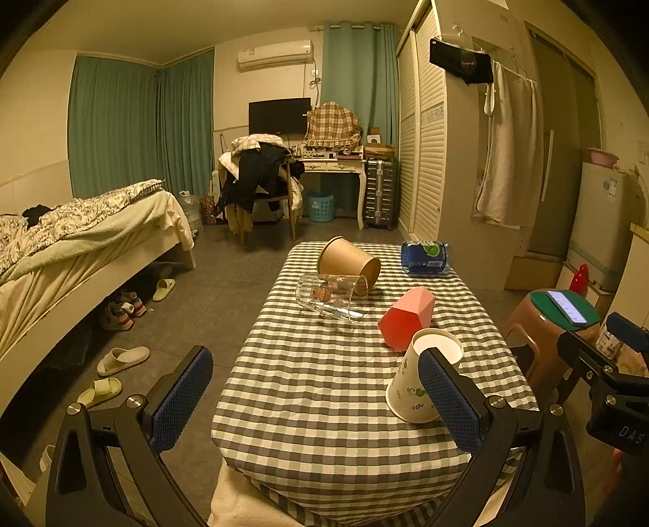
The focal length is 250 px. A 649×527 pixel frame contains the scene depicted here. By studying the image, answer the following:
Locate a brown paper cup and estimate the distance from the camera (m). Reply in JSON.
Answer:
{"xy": [349, 261], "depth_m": 0.419}

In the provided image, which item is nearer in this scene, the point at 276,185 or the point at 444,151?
the point at 444,151

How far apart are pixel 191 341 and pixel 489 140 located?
187.7cm

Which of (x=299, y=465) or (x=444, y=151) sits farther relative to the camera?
(x=444, y=151)

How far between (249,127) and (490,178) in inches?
100.80

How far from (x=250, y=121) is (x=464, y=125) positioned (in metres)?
2.371

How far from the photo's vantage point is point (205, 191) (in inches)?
119.87

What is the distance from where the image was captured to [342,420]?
0.724ft

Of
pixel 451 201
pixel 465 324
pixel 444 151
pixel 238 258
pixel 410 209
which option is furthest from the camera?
pixel 410 209

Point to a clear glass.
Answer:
(333, 294)

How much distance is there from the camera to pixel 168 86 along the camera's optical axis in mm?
2287

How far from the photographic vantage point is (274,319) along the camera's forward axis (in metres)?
0.378

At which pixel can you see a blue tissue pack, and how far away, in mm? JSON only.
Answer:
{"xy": [426, 257], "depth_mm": 487}

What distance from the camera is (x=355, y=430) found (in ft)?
0.686

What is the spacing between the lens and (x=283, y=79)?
2.204 m

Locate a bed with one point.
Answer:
[81,251]

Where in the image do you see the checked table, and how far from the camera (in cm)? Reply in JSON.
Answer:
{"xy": [325, 389], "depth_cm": 25.9}

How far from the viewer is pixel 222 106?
8.028 ft

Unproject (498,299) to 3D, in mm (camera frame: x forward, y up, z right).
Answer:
(1289, -139, 1179)

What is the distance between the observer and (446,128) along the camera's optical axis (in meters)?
1.006

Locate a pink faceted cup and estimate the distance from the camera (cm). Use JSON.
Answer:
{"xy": [408, 316], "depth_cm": 29.3}

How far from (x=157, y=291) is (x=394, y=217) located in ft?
7.497

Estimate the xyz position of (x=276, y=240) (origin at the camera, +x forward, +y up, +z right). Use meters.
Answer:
(2.213, 0.337, -0.347)
